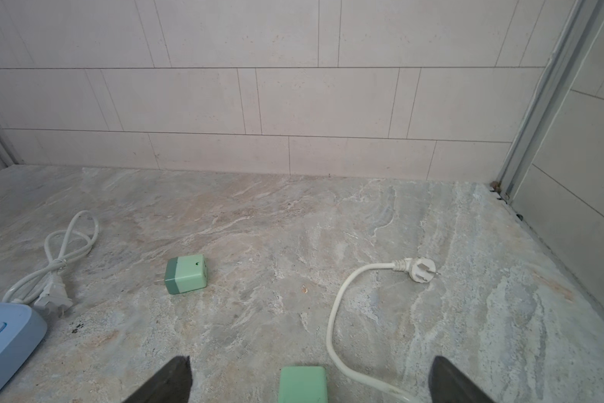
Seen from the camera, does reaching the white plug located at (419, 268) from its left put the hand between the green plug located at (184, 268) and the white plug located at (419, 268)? yes
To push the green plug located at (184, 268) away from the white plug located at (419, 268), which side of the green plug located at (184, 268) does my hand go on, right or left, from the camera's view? right
